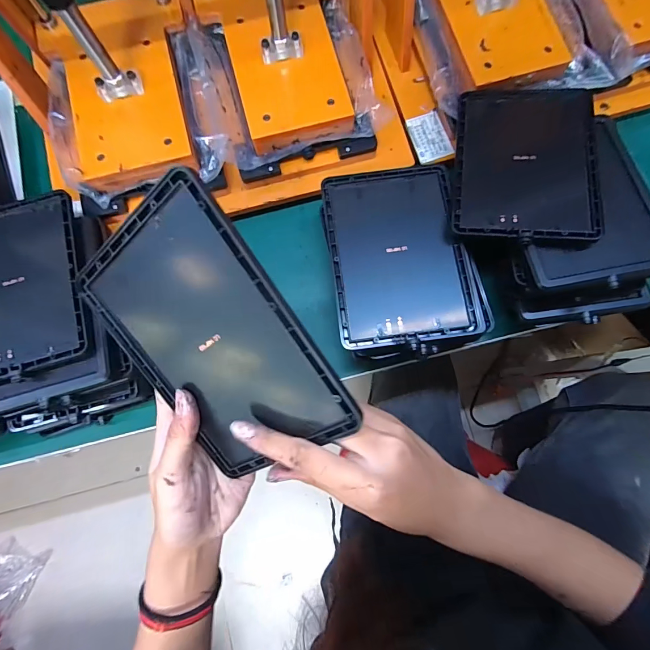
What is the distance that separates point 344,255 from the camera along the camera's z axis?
0.324 meters

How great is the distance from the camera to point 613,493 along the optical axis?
0.449 meters

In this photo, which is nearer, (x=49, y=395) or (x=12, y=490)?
(x=49, y=395)

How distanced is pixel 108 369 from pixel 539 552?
0.359m

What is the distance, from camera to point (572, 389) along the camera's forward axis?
639 mm

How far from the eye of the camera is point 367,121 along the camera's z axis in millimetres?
369

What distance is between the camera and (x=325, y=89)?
35.3cm

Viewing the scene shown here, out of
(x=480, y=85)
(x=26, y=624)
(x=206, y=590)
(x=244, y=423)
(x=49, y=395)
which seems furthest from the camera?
(x=26, y=624)

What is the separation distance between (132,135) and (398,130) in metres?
0.268

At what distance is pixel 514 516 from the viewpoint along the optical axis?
0.248 metres

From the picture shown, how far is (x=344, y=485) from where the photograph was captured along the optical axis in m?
0.197

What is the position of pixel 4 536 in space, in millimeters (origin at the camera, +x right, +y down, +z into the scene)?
(-925, 613, 1063)

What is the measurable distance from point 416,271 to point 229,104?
24.8cm

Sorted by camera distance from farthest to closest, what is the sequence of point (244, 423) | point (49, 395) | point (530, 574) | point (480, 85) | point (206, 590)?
point (480, 85)
point (49, 395)
point (206, 590)
point (530, 574)
point (244, 423)

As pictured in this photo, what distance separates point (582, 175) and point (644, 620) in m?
0.344

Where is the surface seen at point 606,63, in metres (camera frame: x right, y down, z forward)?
(0.281, -0.260, 0.355)

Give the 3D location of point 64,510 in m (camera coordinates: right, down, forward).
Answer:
(-0.776, 0.556, 1.096)

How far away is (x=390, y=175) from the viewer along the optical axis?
342mm

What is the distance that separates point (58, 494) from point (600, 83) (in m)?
1.508

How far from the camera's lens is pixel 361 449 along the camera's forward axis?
208 mm

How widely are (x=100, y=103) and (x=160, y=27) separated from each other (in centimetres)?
10.2

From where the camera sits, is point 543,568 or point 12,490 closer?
point 543,568
